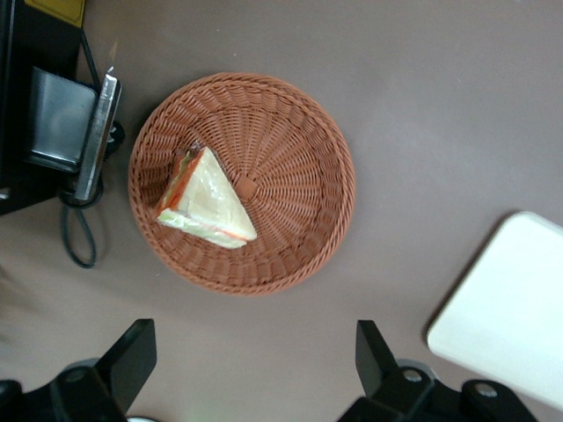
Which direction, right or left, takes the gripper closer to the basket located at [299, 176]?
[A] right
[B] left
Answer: [A]
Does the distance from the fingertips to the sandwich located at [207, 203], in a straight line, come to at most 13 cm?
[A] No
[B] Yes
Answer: [A]
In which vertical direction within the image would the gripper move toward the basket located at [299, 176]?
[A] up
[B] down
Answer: [A]
